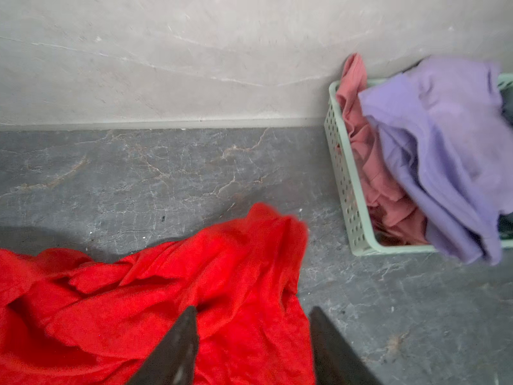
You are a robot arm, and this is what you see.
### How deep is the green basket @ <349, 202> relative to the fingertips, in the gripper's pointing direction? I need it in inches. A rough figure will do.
8 in more.

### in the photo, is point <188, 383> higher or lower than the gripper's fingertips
Point <188, 383> is lower in the photo.

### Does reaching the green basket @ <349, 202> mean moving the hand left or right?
Should be right.

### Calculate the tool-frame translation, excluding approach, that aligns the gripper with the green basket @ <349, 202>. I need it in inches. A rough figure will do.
Move the gripper 6 in right and 3 in down.

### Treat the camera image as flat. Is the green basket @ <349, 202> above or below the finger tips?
The green basket @ <349, 202> appears above the finger tips in the camera image.

